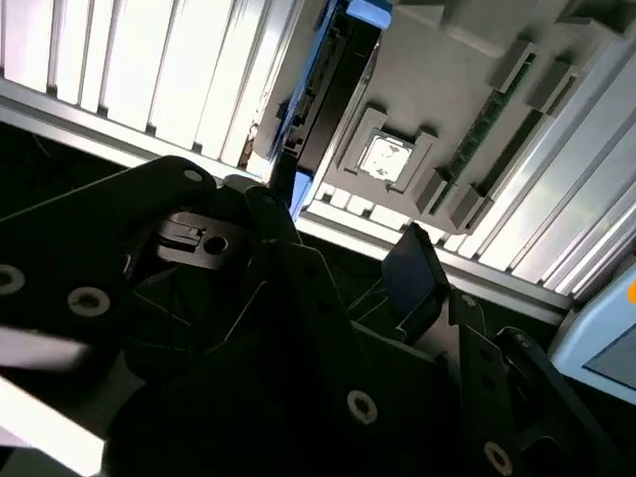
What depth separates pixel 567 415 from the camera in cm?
9.6

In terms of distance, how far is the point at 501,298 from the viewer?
1.386ft

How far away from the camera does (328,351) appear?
7.1cm

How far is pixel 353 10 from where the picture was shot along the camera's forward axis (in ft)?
0.476

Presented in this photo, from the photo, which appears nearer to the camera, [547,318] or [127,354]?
[127,354]

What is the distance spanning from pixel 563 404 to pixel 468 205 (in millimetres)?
263

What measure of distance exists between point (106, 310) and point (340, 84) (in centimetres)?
13.6

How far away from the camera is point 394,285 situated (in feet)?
0.458

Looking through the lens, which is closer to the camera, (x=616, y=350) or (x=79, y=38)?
(x=79, y=38)

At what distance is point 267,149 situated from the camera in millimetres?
330

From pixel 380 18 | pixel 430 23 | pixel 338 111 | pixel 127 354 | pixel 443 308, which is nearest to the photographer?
pixel 127 354

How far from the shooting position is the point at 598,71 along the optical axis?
310mm

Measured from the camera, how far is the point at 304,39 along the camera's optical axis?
0.960ft

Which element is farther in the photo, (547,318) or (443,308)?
(547,318)

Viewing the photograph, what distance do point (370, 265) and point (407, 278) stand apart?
1.292 metres

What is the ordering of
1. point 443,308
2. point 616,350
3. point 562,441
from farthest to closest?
point 616,350 → point 443,308 → point 562,441

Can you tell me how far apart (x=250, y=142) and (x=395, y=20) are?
0.481ft

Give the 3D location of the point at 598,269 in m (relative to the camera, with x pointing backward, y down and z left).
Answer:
(-0.403, 0.031, -0.281)

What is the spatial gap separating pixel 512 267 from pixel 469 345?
1.143 feet

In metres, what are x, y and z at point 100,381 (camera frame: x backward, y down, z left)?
(-0.063, 0.023, 0.034)

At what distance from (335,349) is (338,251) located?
1307mm

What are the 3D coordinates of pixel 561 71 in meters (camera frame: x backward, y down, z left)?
(-0.287, -0.120, -0.174)

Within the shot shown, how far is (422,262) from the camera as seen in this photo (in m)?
0.133
